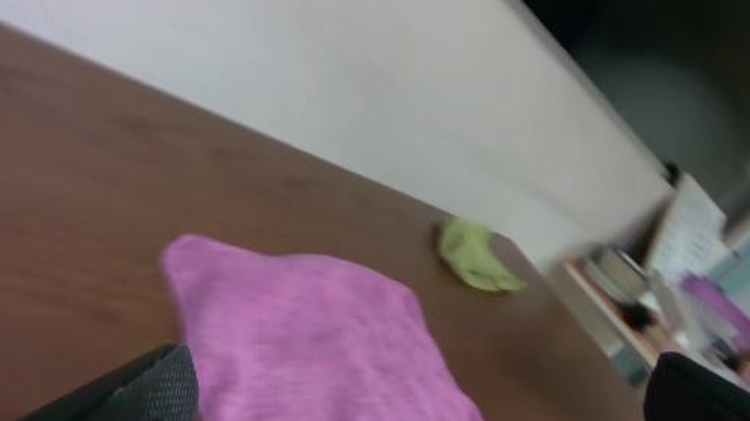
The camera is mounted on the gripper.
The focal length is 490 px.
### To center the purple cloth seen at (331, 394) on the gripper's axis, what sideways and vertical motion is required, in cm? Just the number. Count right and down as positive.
-6.6, 22.9

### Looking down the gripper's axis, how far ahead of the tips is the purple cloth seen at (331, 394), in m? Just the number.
0.202

